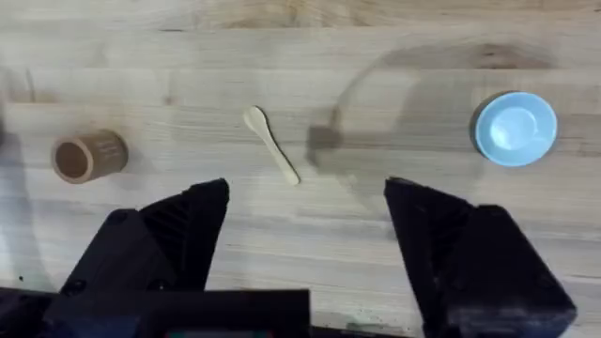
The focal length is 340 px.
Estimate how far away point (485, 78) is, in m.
0.372
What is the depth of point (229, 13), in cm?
40.2
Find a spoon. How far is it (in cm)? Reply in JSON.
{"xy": [270, 144], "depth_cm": 41.9}
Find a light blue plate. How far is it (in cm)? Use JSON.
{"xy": [514, 129], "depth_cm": 37.1}
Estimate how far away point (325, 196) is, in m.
0.426
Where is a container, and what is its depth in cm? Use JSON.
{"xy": [87, 156], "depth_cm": 40.4}
